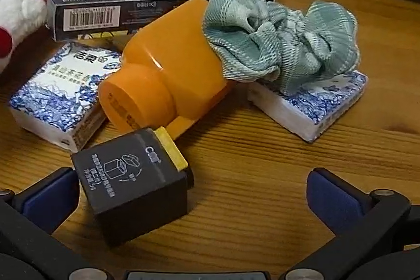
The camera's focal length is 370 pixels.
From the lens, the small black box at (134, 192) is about 13.2 cm away.
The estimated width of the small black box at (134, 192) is 4.2 cm.
